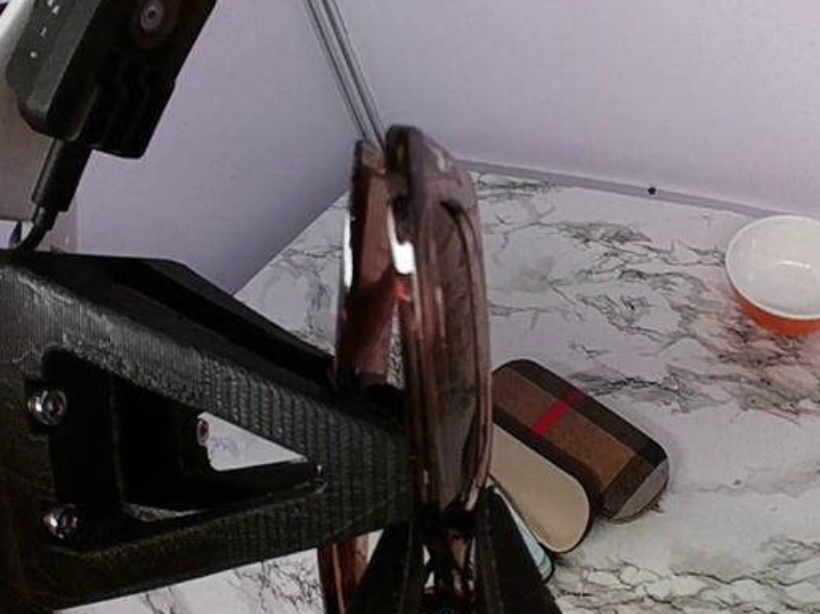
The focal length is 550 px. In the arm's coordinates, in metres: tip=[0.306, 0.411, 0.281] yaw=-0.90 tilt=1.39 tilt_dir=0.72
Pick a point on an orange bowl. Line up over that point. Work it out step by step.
Orange bowl: at (795, 270)
Going straight down, the gripper lands at: (449, 521)
Offset right in the image ≈ 0.239 m
Offset up in the image ≈ 0.261 m
Image right, in the arm's axes = (cos(yaw), sin(yaw)) = (cos(-0.90), sin(-0.90)) = (0.622, -0.783)
Image up, in the arm's axes = (-sin(yaw), cos(yaw)) = (0.783, 0.622)
Move = offset right * image right + offset up * image up = 0.239 * (0.622, -0.783) + 0.261 * (0.783, 0.622) = (0.353, -0.025) m
Target = tip + move = (0.306, 0.411) + (0.353, -0.025) = (0.659, 0.386) m
Length of the move = sqrt(0.353^2 + (-0.025)^2) = 0.354 m
Lined up before moving (within 0.02 m)? 0.354 >= 0.02, so no
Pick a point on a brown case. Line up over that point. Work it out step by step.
Brown case: at (610, 455)
Going straight down, the gripper lands at: (449, 521)
Offset right in the image ≈ 0.041 m
Offset up in the image ≈ 0.135 m
Image right, in the arm's axes = (cos(yaw), sin(yaw)) = (cos(-0.90), sin(-0.90)) = (0.622, -0.783)
Image up, in the arm's axes = (-sin(yaw), cos(yaw)) = (0.783, 0.622)
Move = offset right * image right + offset up * image up = 0.041 * (0.622, -0.783) + 0.135 * (0.783, 0.622) = (0.131, 0.052) m
Target = tip + move = (0.306, 0.411) + (0.131, 0.052) = (0.437, 0.463) m
Length of the move = sqrt(0.131^2 + 0.052^2) = 0.141 m
Lined up before moving (within 0.02 m)? 0.141 >= 0.02, so no
